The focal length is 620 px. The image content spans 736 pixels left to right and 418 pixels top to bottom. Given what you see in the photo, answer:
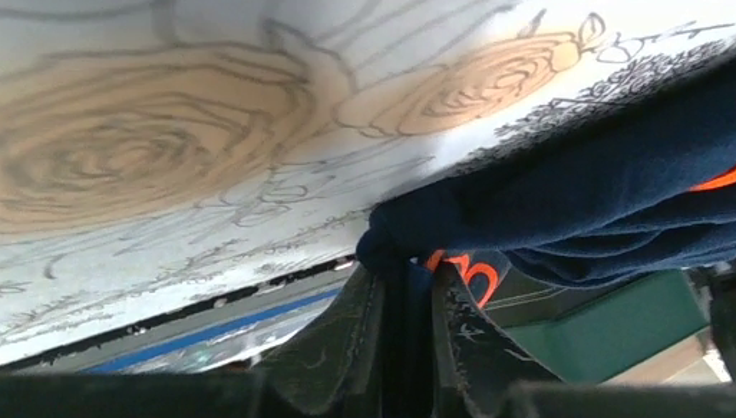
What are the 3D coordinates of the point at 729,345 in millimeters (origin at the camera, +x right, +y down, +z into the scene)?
(224, 85, 366)

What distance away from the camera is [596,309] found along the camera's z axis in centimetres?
70.7

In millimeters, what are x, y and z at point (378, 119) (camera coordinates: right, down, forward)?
(1, -11, 73)

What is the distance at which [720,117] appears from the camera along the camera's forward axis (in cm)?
10.7

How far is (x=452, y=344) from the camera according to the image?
9.0cm

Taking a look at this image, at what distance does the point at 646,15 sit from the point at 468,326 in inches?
2.09

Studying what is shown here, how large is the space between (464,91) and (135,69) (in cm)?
4.1

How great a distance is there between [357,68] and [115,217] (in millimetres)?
36

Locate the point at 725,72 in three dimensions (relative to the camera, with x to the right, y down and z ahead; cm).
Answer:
(6.9, -2.6, 11.3)

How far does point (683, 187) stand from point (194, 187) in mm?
90

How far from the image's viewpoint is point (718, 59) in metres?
0.110

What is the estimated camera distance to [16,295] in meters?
0.091

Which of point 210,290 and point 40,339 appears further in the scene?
point 210,290

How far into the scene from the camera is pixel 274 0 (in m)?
0.041

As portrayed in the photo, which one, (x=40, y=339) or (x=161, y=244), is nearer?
(x=161, y=244)

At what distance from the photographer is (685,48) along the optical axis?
92 mm

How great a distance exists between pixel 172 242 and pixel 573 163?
7.4 centimetres

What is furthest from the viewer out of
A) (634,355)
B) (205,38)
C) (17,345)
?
(634,355)

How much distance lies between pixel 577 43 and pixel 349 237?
92mm

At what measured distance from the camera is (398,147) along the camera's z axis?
0.088 metres

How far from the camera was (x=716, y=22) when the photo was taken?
85mm

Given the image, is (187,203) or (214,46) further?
(187,203)

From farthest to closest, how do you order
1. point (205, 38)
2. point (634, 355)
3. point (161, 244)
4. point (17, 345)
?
point (634, 355) > point (17, 345) > point (161, 244) > point (205, 38)
